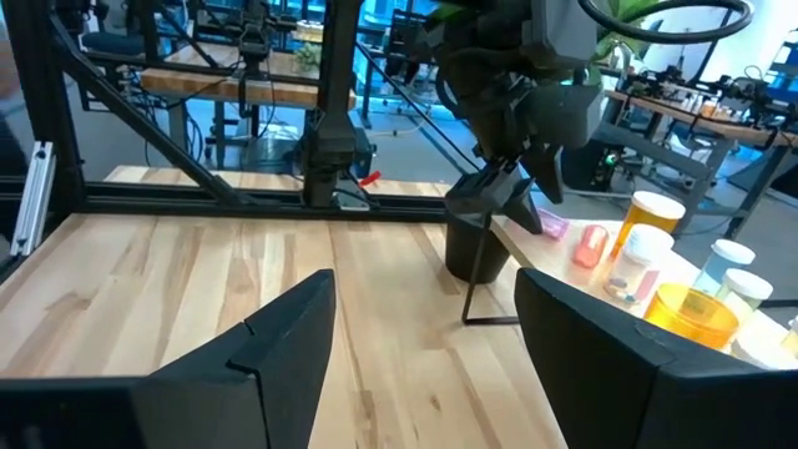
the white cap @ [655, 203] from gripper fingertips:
35cm.
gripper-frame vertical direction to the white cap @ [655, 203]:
Down.
